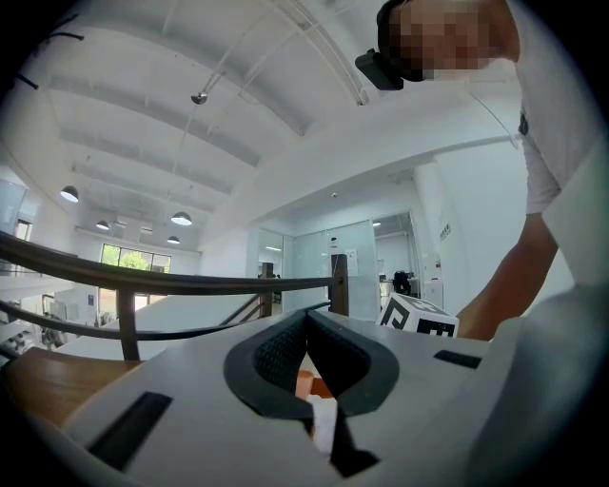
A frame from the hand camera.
Find the distance between the spot at pixel column 414, row 206 and the camera. Reply in plain English.
Answer:
From the viewpoint of this photo, the spot at pixel column 414, row 206 is 3.07 m away.
Which of the spot at pixel column 185, row 199 and the spot at pixel column 370, row 278 is the camera farther from? Reply in plain English.
Answer:
Ranking the spot at pixel column 185, row 199 and the spot at pixel column 370, row 278 by depth, the farther comes out as the spot at pixel column 185, row 199.
Is the spot at pixel column 203, row 198 more distant from the camera than 9 m?
Answer:
No
Identify the one closer to the camera: the spot at pixel column 344, row 195 or the spot at pixel column 207, row 147. Reply in plain English.
Answer:
Comparing how far the spot at pixel column 344, row 195 and the spot at pixel column 207, row 147 are from the camera, the nearer is the spot at pixel column 207, row 147.
What's the distance to the spot at pixel column 267, row 170 from the camera position? Reply in plain English.
Answer:
Seen from the camera, the spot at pixel column 267, row 170 lies at a depth of 3.26 m.
how far apart the spot at pixel column 344, row 195 and the spot at pixel column 185, row 199
Reply in plain English.
Answer:
Straight-line distance, the spot at pixel column 344, row 195 to the spot at pixel column 185, row 199: 5.82 m.
